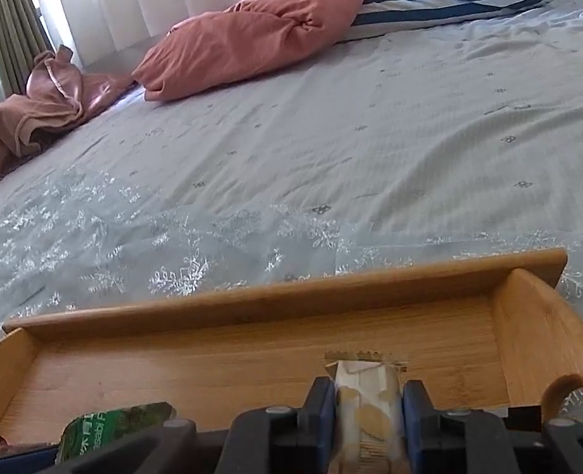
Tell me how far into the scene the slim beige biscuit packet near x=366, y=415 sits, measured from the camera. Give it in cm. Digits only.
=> 11.5
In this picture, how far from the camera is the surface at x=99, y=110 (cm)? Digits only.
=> 126.8
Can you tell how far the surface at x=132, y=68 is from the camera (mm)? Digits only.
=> 1568
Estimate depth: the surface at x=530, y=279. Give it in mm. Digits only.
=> 196
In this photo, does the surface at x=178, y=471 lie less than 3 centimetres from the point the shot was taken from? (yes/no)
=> No
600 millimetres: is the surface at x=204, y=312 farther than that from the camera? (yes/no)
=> No
